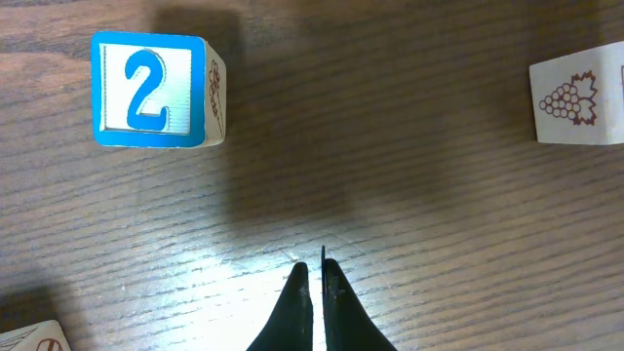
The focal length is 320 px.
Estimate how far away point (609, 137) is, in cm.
9.5
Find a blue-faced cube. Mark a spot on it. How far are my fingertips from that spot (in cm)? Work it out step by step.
Where the fingertips would meet: pixel (308, 290), depth ~ 9.5 cm
Blue-faced cube: pixel (157, 71), depth ~ 8.3 cm
Ahead = object depth - fingertip depth = 8.3 - 9.5 = -1.2 cm
Right of the fingertips ~ -4.0 cm
Down from the fingertips ~ -6.2 cm
Straight-line distance = sqrt(ahead**2 + right**2 + down**2) = sqrt((-1.2)**2 + (-4.0)**2 + (-6.2)**2) = 7.5 cm
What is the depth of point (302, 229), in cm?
12.1
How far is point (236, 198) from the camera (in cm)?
11.8
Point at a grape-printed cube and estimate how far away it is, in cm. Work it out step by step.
Pixel: (577, 89)
Edge pixels: (576, 54), (576, 143)
Apparent span = 143 - 54 = 89 px
Real span ~ 2.9 cm
Depth = focal length * real span / apparent span = 320 * 2.9 / 89 = 10.4 cm
